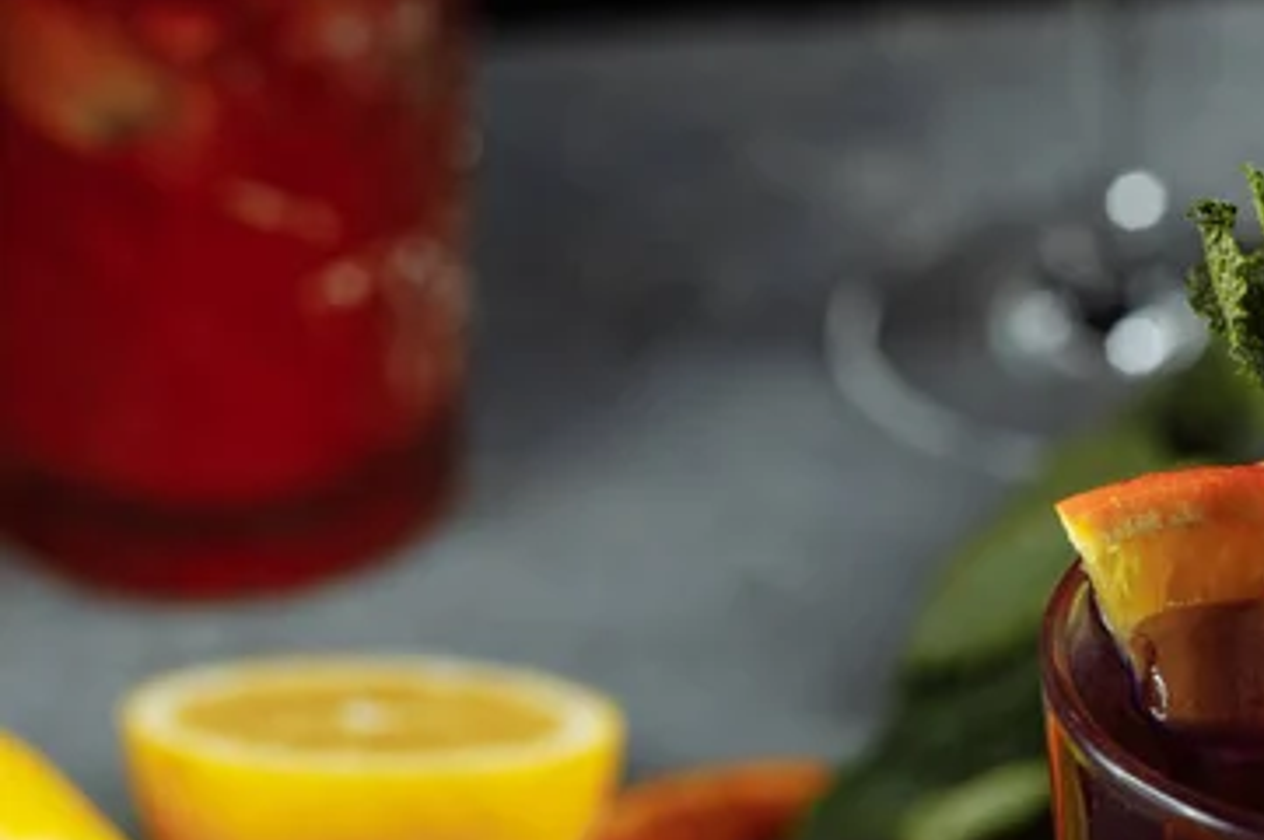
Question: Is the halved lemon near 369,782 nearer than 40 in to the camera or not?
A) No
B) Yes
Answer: B) Yes

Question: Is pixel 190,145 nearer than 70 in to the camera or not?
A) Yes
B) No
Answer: A) Yes

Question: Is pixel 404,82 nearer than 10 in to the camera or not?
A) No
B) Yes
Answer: A) No

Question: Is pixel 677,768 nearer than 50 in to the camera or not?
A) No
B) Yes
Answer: B) Yes

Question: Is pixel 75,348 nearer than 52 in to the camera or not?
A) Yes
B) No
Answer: A) Yes

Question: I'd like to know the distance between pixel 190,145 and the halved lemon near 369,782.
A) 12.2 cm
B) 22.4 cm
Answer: A) 12.2 cm

